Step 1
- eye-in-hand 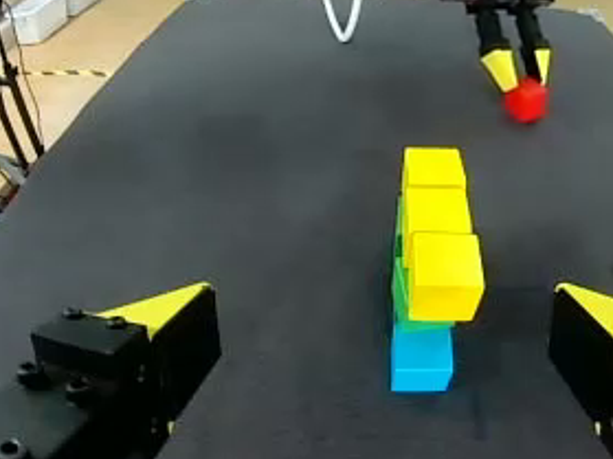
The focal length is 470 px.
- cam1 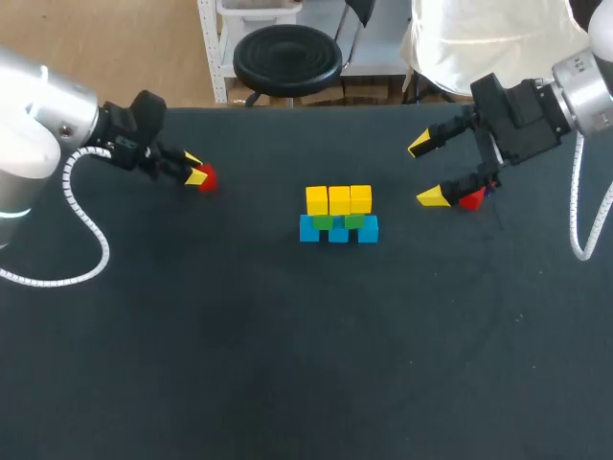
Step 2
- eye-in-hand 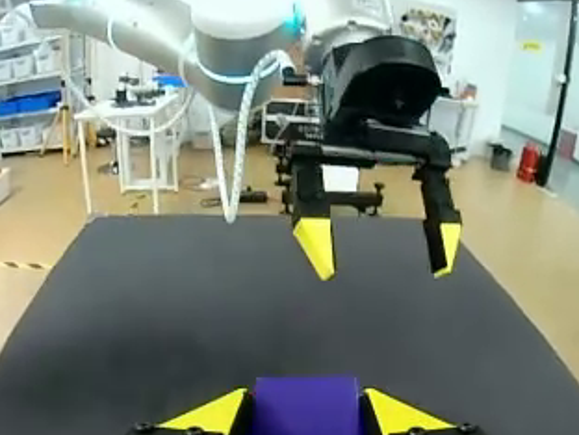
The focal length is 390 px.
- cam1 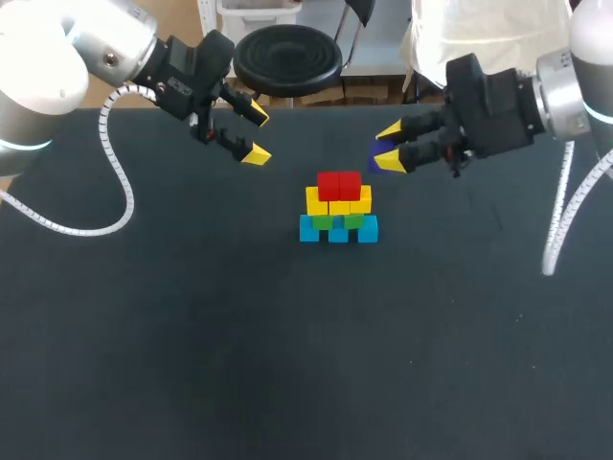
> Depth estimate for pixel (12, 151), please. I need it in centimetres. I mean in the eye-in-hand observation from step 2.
Approx. 377 centimetres.
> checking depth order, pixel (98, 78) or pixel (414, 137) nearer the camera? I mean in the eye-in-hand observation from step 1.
Pixel (414, 137).
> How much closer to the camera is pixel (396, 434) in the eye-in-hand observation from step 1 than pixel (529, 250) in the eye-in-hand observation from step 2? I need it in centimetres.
216 centimetres.
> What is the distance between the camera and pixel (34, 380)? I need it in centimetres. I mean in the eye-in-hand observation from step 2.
Approx. 32 centimetres.
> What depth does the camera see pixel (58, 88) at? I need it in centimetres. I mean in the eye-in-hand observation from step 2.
Approx. 371 centimetres.
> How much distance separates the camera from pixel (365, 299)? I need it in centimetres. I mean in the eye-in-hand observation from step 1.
Approx. 29 centimetres.
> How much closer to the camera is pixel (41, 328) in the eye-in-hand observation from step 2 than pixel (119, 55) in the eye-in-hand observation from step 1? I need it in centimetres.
180 centimetres.
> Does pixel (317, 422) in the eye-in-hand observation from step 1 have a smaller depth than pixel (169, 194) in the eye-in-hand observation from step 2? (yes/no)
Yes.
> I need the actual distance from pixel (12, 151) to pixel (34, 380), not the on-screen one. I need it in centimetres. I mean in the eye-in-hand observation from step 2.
Approx. 471 centimetres.
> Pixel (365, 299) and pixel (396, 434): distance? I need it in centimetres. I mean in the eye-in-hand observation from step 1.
Approx. 9 centimetres.
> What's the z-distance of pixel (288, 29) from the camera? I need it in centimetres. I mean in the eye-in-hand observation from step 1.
Approx. 57 centimetres.
